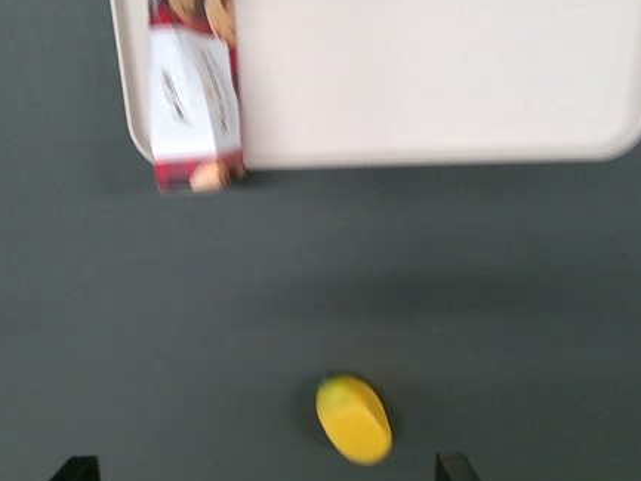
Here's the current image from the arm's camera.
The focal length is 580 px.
In three-dimensional space, how far apart are the spot at pixel (216,332) and the spot at pixel (255,133) (inches)?
Answer: approximately 6.5 inches
what is distance between the spot at pixel (193,378) and the spot at pixel (509,361)
(in inches)
Answer: approximately 10.4 inches
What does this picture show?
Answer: A dark grey surface seen from above, with a pale tray, a red and white package with cookie pictures on the tray's edge, a small yellow object, and black gripper tips at the bottom.
Estimate depth: the tray at (449,30). (in inches)
Answer: approximately 15.4 inches
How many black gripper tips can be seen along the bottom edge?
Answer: There are two.
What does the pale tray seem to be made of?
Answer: It seems to be made of plastic.
Could you tell me how far apart the tray at (449,30) and the spot at pixel (196,471) really are (inches)?
Answer: approximately 16.4 inches
